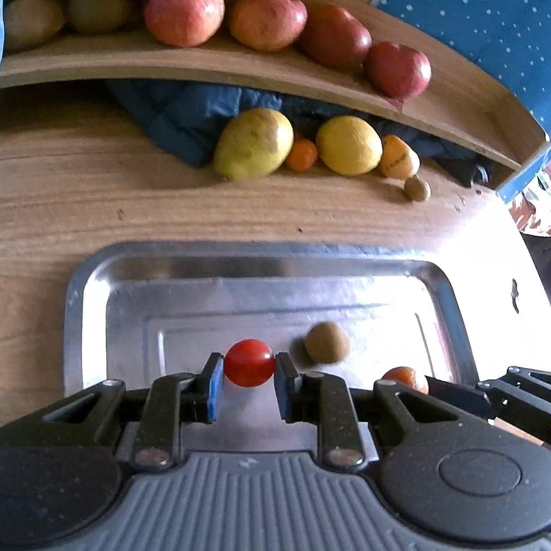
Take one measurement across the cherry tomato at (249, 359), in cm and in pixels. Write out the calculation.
True size ~ 2.3 cm
Edge pixels: (249, 338), (249, 387)
Apparent size = 387 - 338 = 49 px
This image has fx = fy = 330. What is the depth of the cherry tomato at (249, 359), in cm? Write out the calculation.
Depth = focal length * true size / apparent size = 330 * 2.3 / 49 = 15.5 cm
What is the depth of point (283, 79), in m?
0.227
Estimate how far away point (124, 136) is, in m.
0.241
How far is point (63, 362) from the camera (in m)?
0.159
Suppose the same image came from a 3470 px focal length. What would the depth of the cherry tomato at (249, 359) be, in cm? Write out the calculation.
Depth = focal length * true size / apparent size = 3470 * 2.3 / 49 = 162.9 cm
